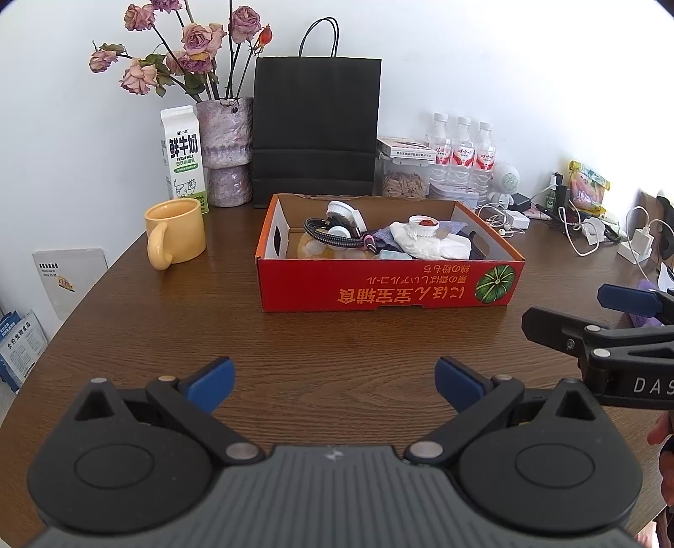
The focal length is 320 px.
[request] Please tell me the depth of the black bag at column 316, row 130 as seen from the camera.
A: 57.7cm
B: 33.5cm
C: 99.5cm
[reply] A: 57.7cm
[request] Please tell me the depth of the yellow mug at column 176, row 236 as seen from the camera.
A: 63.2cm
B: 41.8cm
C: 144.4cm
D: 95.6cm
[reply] B: 41.8cm
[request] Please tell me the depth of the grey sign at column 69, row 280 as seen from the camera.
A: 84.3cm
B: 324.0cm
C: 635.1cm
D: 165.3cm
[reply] A: 84.3cm
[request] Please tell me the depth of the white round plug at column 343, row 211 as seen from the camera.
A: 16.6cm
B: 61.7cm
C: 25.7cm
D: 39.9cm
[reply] D: 39.9cm
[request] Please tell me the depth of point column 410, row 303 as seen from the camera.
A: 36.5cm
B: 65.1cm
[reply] A: 36.5cm
